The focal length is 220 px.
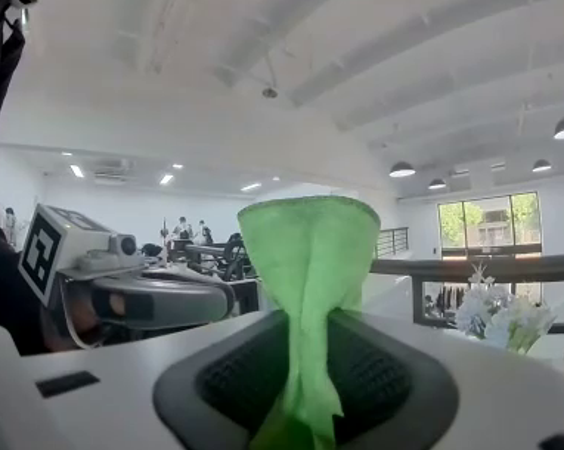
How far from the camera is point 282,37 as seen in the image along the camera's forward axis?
2.16m

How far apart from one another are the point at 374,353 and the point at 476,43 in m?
4.08

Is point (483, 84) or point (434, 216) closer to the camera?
point (483, 84)

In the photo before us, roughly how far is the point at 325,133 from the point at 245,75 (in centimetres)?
199.2

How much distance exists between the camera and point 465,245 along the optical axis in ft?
16.30

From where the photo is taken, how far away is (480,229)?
4.58 metres

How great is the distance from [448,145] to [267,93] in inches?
178.42

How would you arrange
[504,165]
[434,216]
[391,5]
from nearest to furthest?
[391,5] < [504,165] < [434,216]

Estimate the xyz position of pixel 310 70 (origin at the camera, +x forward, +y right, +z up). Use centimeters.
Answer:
(298.9, 40.4, 241.9)

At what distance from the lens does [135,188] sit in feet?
15.33

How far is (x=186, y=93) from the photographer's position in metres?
2.78

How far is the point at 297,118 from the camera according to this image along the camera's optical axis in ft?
12.54

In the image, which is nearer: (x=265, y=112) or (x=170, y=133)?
(x=170, y=133)

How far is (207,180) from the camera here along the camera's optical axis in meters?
5.45

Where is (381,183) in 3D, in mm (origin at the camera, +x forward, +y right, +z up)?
(5283, 2543, 1039)

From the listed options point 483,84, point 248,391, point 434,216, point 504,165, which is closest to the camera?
point 248,391

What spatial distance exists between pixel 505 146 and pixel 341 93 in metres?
4.19

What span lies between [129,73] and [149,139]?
1021 mm

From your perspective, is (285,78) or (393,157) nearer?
(285,78)

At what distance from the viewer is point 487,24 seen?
1468 millimetres

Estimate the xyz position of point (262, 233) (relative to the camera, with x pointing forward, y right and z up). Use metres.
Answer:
(0.115, -0.010, -0.005)

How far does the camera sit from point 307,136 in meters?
3.94

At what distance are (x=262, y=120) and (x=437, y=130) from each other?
12.161 ft
